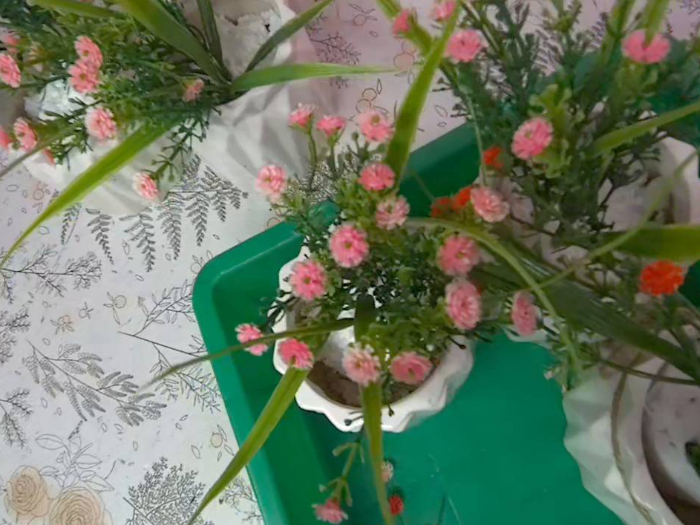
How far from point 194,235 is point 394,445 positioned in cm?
17.6

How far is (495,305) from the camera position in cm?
14.2

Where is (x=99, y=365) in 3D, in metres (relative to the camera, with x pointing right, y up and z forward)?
(-0.162, -0.062, 0.312)

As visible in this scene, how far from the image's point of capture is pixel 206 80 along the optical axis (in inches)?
8.96

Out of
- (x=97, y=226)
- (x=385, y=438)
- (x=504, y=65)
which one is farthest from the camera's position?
(x=97, y=226)

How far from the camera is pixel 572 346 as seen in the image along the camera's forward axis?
15.3 centimetres

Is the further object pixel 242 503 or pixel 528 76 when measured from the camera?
pixel 242 503

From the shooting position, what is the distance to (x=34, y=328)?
32.8cm

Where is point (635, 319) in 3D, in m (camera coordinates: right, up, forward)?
(0.081, -0.015, 0.146)

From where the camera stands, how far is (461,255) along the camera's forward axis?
0.14 m

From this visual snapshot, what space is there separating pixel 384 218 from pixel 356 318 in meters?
0.03

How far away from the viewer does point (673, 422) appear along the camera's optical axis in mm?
183

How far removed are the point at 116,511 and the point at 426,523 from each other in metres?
0.18

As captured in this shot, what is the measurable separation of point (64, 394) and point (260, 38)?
238mm

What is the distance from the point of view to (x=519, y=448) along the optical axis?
0.26 meters

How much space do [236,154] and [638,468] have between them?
8.87 inches

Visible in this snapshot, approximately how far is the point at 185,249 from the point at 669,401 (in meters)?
0.27

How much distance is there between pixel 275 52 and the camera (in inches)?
9.72

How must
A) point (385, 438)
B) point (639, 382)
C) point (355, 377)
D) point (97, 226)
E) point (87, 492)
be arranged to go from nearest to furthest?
point (355, 377)
point (639, 382)
point (385, 438)
point (87, 492)
point (97, 226)

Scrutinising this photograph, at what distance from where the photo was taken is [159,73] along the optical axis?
0.21 meters

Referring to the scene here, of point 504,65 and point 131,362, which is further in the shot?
point 131,362

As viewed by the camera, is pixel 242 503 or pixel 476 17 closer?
pixel 476 17

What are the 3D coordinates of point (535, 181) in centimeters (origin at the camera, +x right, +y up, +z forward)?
(5.2, 2.1, 14.5)
